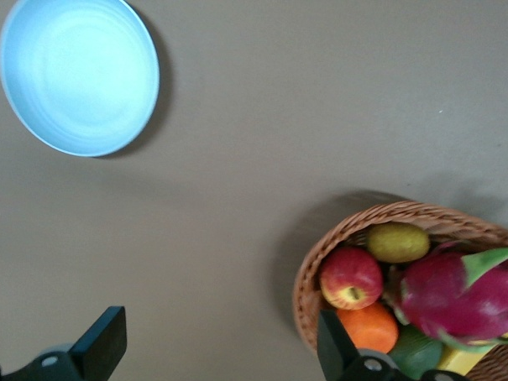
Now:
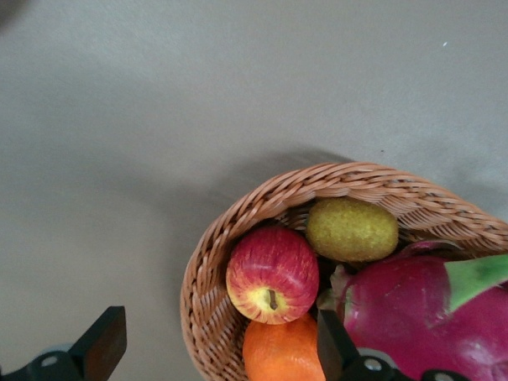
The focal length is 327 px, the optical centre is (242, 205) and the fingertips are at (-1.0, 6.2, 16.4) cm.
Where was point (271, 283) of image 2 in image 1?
[354, 283]
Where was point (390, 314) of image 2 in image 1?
[431, 293]
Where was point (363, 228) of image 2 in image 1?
[406, 242]
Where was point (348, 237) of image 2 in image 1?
[398, 248]
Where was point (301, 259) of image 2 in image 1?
[370, 266]
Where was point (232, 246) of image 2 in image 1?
[321, 263]
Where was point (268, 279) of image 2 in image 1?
[352, 281]
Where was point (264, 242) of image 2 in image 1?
[344, 259]
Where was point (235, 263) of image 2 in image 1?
[328, 274]
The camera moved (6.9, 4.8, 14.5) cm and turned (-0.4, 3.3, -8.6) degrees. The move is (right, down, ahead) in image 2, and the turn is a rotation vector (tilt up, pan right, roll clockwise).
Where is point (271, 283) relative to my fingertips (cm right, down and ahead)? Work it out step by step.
Same point in image 1: (354, 283)
Lens distortion: small
Without the rotation = (354, 283) rotated by (0.4, -3.3, 8.6) degrees = (321, 293)
Parallax in x = 321 - 271 = 50 px
Pixels from centre = 321 - 242 = 79 px
Depth = (focal length * move right - pixels from centre * move ahead) / parallax = (327 * 6.9 - 79 * 14.5) / 50 = (2256.3 - 1145.5) / 50 = 1110.8 / 50 = 22.2 cm
Right of the camera = (x - centre x) * depth / focal length = (271 - 242) * 22.2 / 327 = 2.0 cm
Down from the camera = (y - centre y) * depth / focal length = (283 - 205) * 22.2 / 327 = 5.3 cm
From the fingertips = (right, down, depth) - fingertips = (2.0, 5.3, 22.2) - (-1.0, 6.2, 16.4) = (3.0, -0.9, 5.8) cm
Would closing now pinch that exact spot? no
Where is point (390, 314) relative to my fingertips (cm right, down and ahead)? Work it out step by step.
Same point in image 1: (431, 293)
Lens distortion: small
Without the rotation = (431, 293) rotated by (0.4, -3.3, 8.6) degrees = (392, 313)
Parallax in x = 392 - 390 = 2 px, too small to triangulate
Estimated depth: about 21.0 cm
Right of the camera = (x - centre x) * depth / focal length = (390 - 242) * 21.0 / 327 = 9.5 cm
Down from the camera = (y - centre y) * depth / focal length = (314 - 205) * 21.0 / 327 = 7.0 cm
From the fingertips = (right, down, depth) - fingertips = (9.5, 7.0, 21.0) - (-1.0, 6.2, 16.4) = (10.5, 0.8, 4.6) cm
Would closing now pinch that exact spot? no
